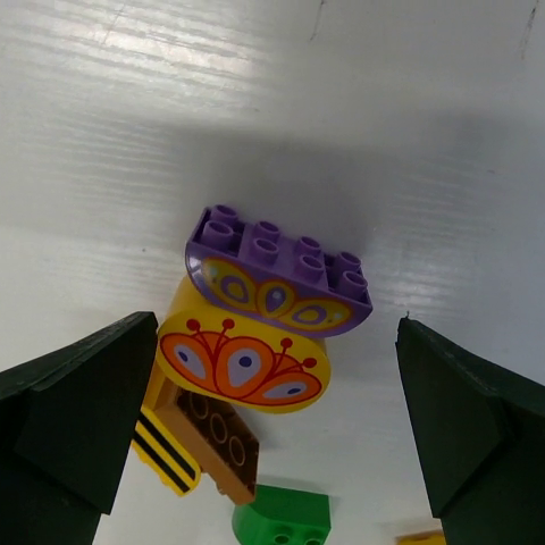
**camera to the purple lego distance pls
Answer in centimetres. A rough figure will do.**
14 centimetres

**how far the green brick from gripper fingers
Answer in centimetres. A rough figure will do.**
13 centimetres

